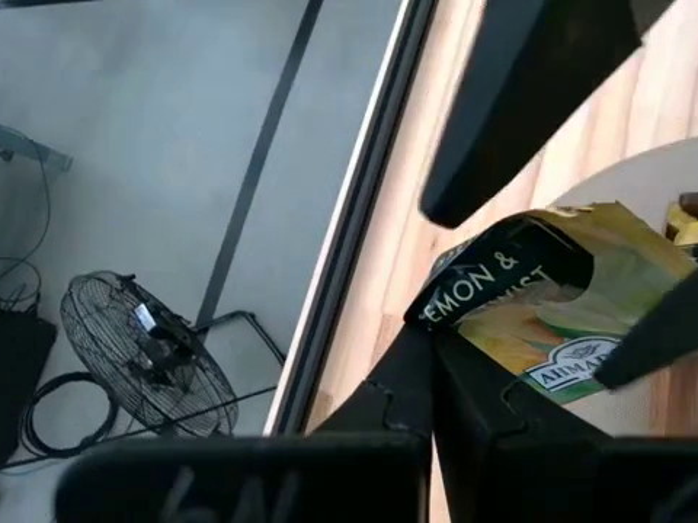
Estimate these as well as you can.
### Would you say the yellow-green tea packet seen at [557, 311] or the spot at pixel [10, 109] is farther from the camera?
spot at pixel [10, 109]

### Depth of the spot at pixel [117, 121] from the viewer? Use feet.
7.2

### At what distance from the camera does the spot at pixel [77, 140] appear? Use feet.
7.6

### Which lies at the greater depth: the spot at pixel [218, 318] or the spot at pixel [204, 143]?
spot at pixel [204, 143]

### What's the camera depth reading for the spot at pixel [268, 55]? Use feet.
5.9

